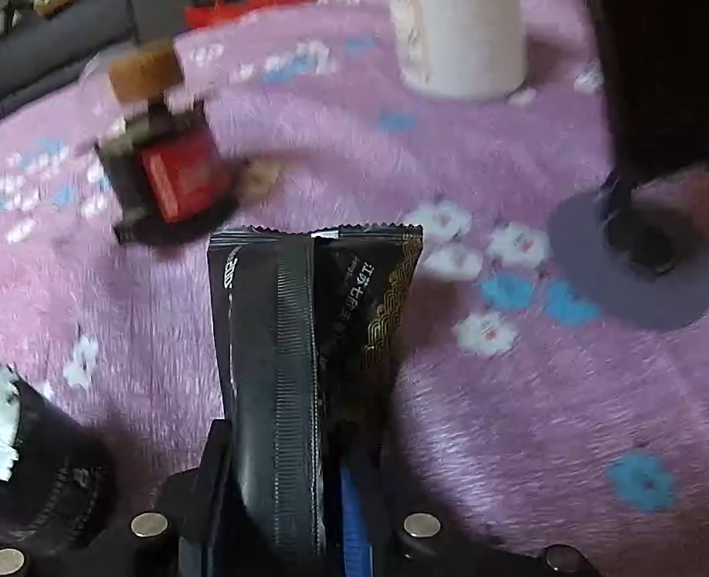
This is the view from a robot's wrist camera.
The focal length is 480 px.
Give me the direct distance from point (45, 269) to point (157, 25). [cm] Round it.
118 cm

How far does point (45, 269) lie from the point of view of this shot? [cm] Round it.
Its depth is about 24 cm.

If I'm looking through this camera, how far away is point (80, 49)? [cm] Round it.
Close to 108 cm.

